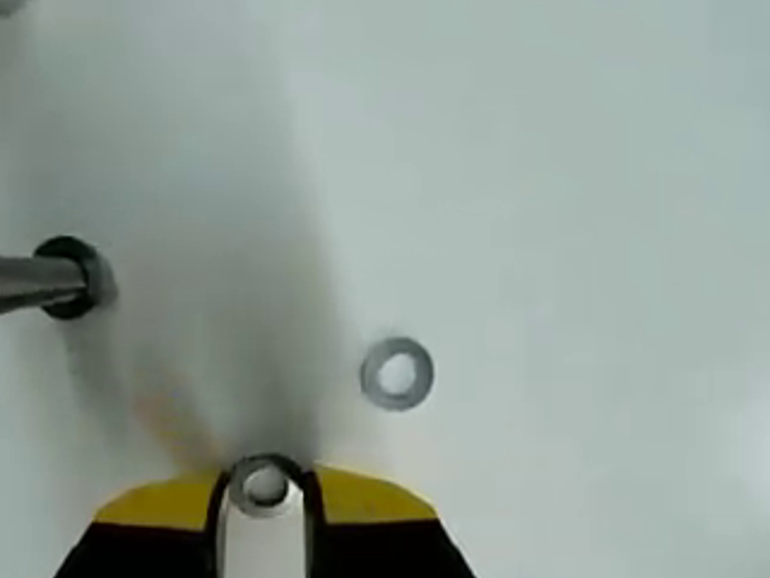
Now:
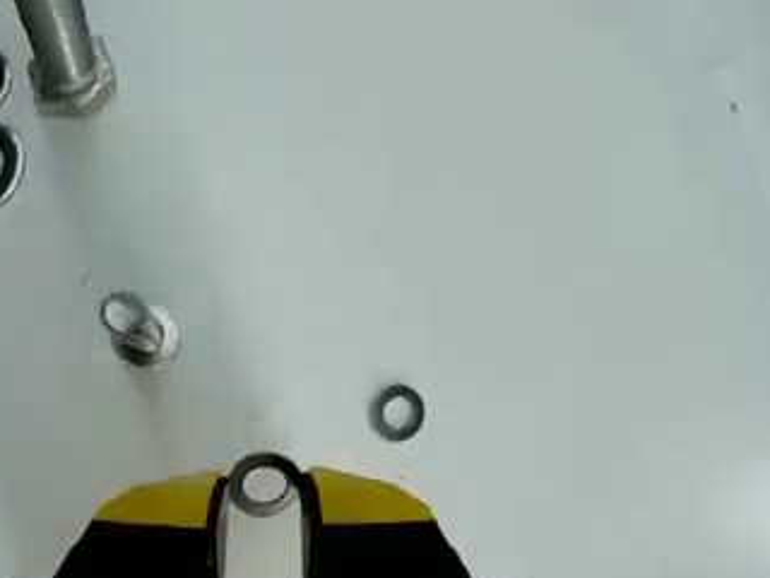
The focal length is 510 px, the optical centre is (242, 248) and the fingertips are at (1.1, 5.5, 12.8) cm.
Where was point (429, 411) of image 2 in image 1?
[438, 372]
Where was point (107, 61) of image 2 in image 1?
out of view
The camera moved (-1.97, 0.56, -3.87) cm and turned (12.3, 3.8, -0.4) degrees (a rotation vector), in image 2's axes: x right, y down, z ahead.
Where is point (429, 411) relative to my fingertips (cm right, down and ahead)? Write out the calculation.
Match in image 1: (438, 372)
Lens distortion: significant, but it mostly cancels in the depth
Corrected for the turn = (438, 372) rotated by (-12.3, -3.8, 0.4) degrees = (413, 493)
Disparity in y = 493 − 411 = 82 px
Pixels from centre = 493 − 248 = 245 px
Depth = (focal length × move down − pixels from centre × move ahead) ÷ disparity = (510 × 0.56 − 245 × (-3.87)) ÷ 82 = (285.6 − (-948.15)) ÷ 82 = 1233.75 ÷ 82 = 15.0 cm
Right of the camera ≈ 6.0 cm
Down from the camera ≈ 5.2 cm
Offset = (right, down, depth) − fingertips = (6.0, 5.2, 15.0) − (1.1, 5.5, 12.8) = (4.9, -0.3, 2.2) cm
Between the fingers? no
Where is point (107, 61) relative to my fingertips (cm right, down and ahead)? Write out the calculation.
Match in image 1: out of view, so can't triangulate
Depth by eye ≈ 16.2 cm
Right of the camera ≈ -4.7 cm
Down from the camera ≈ -6.4 cm
Offset = (right, down, depth) − fingertips = (-4.7, -6.4, 16.2) − (1.1, 5.5, 12.8) = (-5.8, -11.9, 3.4) cm
Between the fingers? no
